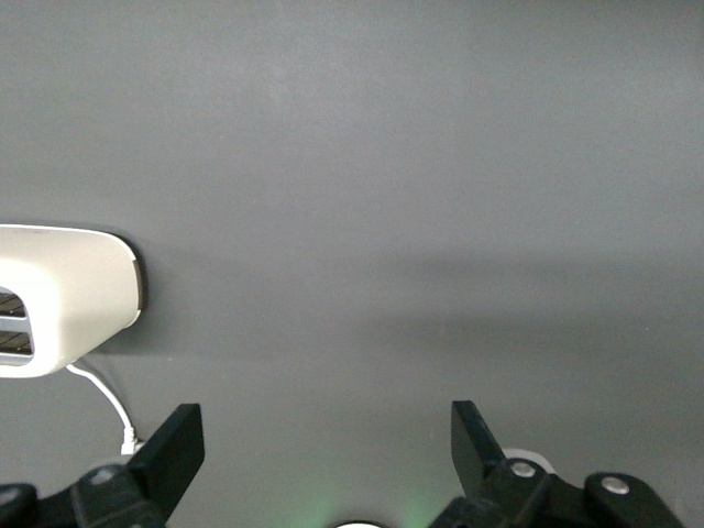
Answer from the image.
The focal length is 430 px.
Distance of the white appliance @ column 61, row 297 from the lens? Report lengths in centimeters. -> 42.7 cm
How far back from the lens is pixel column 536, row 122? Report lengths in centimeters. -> 48.5 cm
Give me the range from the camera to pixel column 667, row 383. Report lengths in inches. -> 22.1 in
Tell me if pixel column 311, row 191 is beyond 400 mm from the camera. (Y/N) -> Y
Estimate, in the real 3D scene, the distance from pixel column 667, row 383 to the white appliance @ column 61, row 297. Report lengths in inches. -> 28.9 in
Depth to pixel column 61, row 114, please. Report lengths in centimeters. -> 52.3 cm
